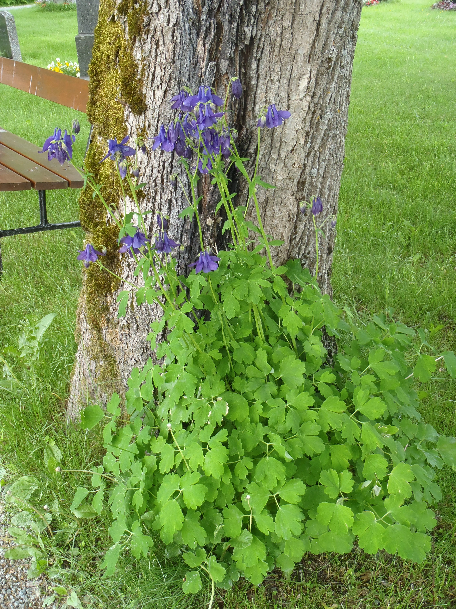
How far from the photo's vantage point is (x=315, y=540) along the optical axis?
152 centimetres

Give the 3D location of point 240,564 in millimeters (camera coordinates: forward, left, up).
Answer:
(1475, -40, -842)

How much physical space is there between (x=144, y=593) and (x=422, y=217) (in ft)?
10.9

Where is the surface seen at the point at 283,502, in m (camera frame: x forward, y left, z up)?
(1.59, -0.19, -0.69)

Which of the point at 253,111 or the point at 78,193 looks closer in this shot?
the point at 253,111

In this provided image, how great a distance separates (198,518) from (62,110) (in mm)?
6790

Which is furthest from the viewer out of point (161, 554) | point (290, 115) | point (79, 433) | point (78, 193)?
point (78, 193)

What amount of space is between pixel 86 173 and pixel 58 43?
14102mm

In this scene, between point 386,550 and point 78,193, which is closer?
point 386,550

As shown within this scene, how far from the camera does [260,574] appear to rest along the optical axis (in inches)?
56.9

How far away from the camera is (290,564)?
1.54m

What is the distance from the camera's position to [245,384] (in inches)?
64.2

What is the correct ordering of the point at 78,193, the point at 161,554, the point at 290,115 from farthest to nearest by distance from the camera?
the point at 78,193, the point at 161,554, the point at 290,115

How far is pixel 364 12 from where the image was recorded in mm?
17906

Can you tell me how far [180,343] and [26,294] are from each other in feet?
6.16

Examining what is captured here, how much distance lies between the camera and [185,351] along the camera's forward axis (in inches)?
64.0

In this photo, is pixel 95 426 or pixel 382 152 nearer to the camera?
pixel 95 426

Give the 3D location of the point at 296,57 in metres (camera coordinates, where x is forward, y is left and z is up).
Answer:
(1.64, -0.25, 0.89)

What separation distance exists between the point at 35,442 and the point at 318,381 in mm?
1329

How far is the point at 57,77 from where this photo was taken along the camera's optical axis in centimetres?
377

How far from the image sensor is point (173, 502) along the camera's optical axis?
144 cm

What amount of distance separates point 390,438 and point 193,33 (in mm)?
1590

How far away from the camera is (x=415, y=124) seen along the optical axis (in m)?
5.79
